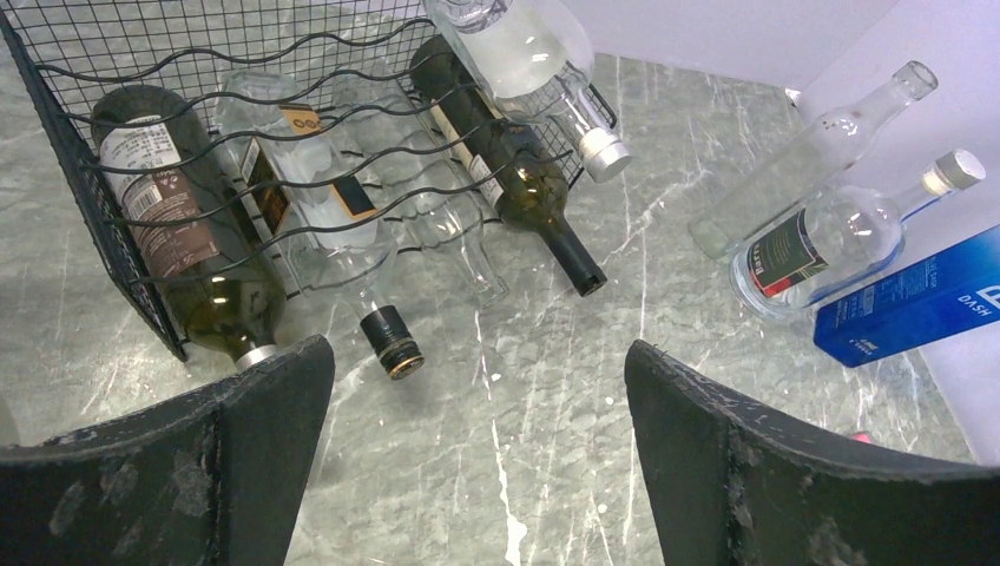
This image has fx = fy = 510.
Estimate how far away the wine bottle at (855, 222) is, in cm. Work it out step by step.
Real size ≈ 8.9 cm
Endpoints: (838, 188), (880, 270)
Apparent size = √((880 - 838)² + (270 - 188)²) = 92 px
Distance from the camera = focal length × real size / apparent size = 510 × 8.9 / 92 = 49.3 cm
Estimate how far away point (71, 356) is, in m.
0.35
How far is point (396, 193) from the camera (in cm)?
48.5
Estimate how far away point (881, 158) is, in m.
0.75
